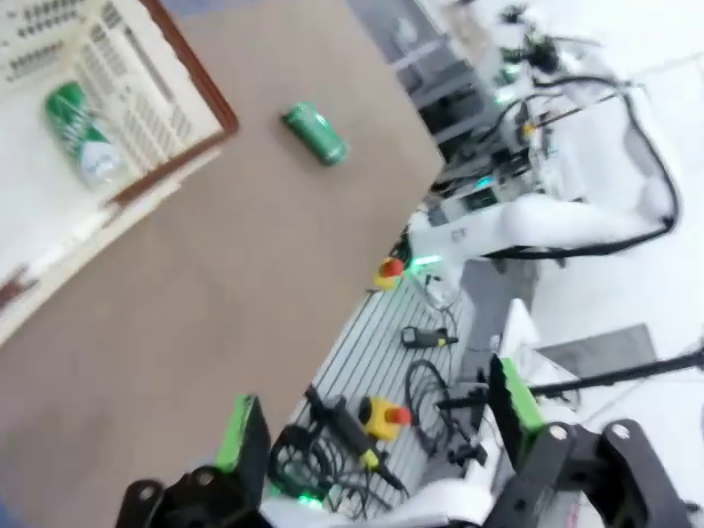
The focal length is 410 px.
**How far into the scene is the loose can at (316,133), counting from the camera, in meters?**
The depth is 0.702 m.

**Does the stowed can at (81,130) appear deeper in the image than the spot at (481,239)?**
No

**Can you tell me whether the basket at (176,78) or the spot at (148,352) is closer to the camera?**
That would be the basket at (176,78).

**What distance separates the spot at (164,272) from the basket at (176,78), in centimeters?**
Around 24.0 cm.

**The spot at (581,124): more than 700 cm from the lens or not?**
No

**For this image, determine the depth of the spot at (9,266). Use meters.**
0.333 m or so.

